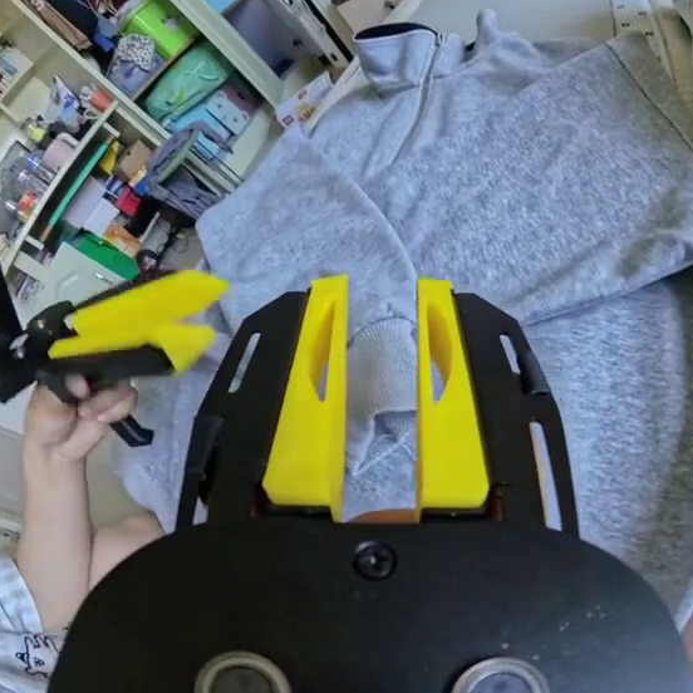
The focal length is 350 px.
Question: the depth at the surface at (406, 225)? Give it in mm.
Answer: About 436 mm.

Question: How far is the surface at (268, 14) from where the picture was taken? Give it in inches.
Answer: About 102.3 in from the camera.

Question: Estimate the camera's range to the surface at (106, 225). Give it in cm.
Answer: I'd say 273.3 cm.

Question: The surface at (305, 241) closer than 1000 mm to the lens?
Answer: Yes.

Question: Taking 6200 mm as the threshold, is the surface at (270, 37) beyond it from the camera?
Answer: No.

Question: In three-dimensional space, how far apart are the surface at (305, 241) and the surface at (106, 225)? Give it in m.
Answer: About 3.198 m, straight-line.

